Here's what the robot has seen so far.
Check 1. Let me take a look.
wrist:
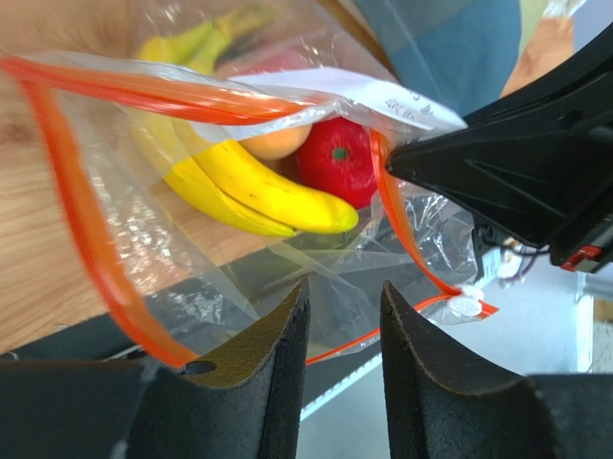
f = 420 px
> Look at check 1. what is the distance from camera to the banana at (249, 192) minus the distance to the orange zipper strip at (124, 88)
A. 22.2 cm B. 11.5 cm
B.
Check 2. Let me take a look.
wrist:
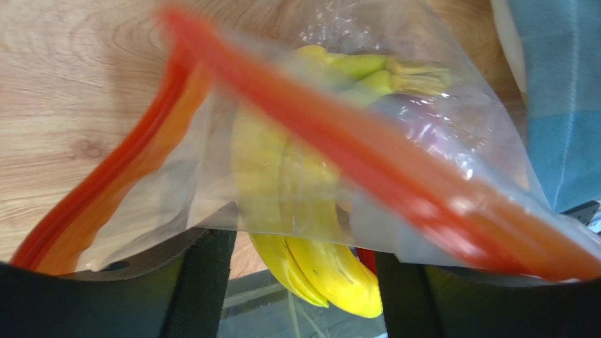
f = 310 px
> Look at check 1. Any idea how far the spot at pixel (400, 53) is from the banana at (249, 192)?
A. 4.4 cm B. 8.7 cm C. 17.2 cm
C.
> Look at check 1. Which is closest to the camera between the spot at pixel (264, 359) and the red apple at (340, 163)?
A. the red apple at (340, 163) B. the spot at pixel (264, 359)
B.
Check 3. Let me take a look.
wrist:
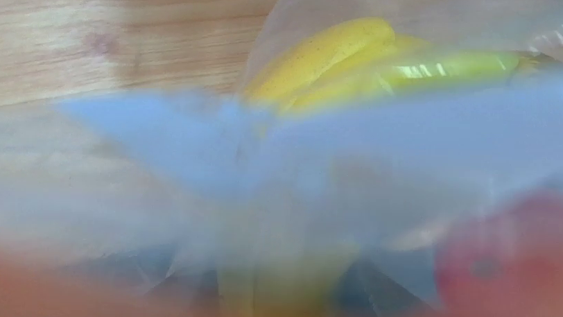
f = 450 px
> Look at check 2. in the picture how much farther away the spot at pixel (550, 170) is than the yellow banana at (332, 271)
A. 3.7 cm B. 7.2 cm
B.
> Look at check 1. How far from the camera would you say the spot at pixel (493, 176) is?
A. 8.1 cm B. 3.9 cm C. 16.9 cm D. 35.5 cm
C.
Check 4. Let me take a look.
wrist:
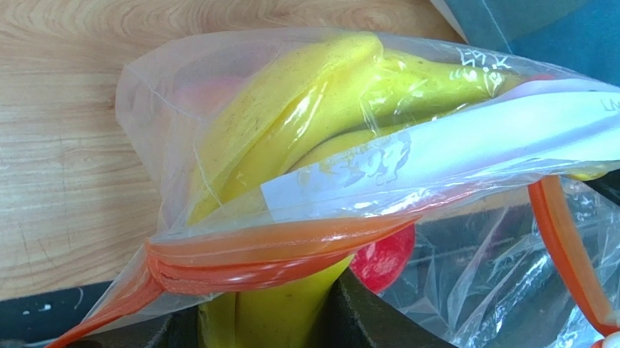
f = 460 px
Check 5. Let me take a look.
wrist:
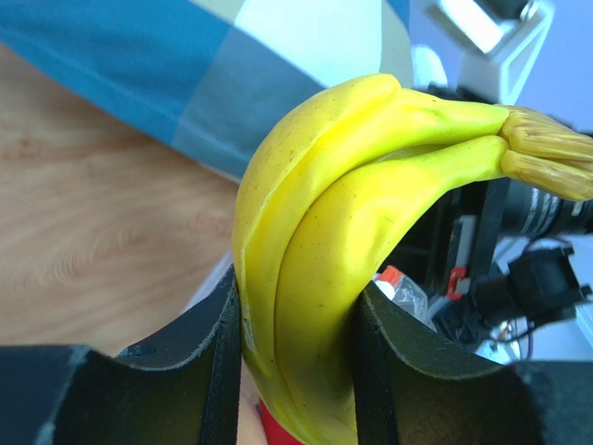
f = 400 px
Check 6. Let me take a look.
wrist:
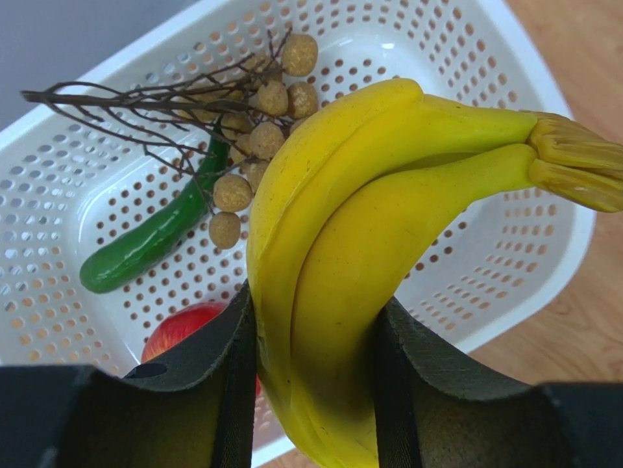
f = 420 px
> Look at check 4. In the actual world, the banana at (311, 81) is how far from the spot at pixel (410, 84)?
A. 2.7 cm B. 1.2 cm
A.
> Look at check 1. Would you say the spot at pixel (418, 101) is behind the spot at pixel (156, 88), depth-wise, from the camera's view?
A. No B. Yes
B.
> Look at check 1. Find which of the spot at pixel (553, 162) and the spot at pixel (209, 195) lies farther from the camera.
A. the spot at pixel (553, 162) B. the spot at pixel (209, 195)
B.
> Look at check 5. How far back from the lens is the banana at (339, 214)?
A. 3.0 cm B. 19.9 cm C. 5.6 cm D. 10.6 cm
D.
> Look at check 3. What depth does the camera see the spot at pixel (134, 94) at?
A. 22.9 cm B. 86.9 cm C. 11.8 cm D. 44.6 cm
A.
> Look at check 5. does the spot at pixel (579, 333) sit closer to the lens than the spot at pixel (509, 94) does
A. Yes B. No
B.
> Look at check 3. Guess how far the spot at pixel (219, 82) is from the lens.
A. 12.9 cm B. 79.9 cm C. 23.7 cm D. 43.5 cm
C.
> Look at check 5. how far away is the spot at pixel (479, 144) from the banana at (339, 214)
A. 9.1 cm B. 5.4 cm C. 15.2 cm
B.
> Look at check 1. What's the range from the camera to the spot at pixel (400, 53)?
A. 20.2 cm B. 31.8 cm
B.
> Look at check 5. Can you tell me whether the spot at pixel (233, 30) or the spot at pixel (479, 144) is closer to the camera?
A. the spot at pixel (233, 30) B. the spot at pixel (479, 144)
B.
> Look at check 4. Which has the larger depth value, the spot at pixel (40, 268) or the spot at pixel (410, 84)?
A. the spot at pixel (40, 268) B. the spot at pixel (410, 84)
A.
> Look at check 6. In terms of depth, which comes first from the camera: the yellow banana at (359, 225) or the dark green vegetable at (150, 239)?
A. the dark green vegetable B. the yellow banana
B.
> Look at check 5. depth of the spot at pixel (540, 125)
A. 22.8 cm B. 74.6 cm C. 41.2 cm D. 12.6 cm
D.
